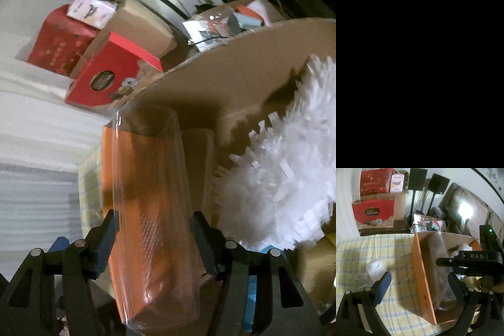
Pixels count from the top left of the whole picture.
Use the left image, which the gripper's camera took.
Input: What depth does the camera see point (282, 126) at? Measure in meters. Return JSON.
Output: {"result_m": 0.087}
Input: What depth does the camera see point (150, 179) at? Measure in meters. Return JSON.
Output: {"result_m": 0.153}
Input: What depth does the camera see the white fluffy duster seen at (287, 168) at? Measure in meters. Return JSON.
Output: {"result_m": 0.076}
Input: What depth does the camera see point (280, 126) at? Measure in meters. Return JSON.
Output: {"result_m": 0.090}
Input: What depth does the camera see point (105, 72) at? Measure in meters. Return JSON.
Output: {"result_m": 0.439}
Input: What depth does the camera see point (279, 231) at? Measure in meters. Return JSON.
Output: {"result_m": 0.081}
